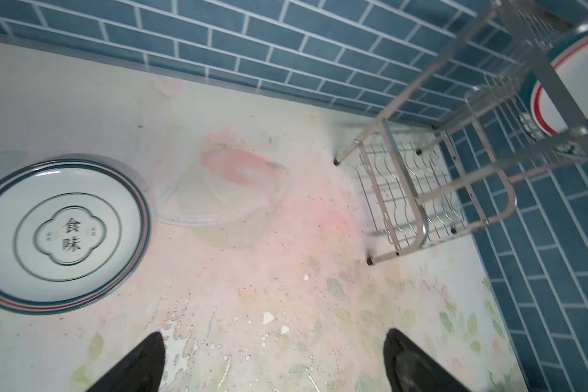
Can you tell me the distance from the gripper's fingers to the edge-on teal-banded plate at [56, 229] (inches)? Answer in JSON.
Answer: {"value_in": 15.0}
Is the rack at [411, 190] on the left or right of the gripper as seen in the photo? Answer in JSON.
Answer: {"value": "right"}
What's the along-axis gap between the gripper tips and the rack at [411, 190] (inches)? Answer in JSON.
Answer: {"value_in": 10.8}
